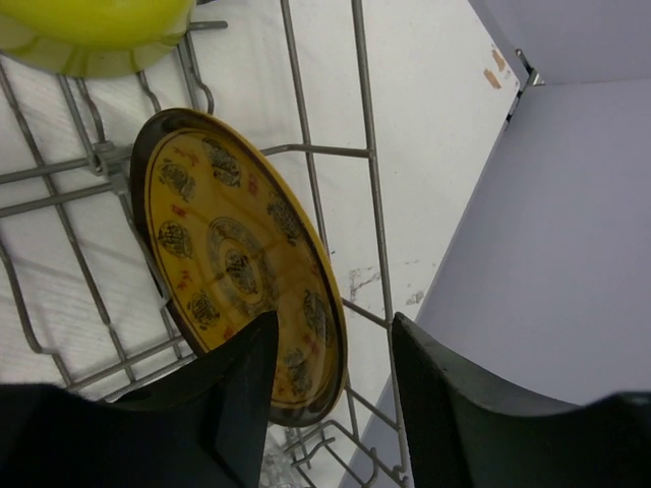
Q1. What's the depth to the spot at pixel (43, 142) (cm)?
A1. Around 18.7 cm

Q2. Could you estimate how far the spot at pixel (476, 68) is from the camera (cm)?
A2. Around 36.4 cm

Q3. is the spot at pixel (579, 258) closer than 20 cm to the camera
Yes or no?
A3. No

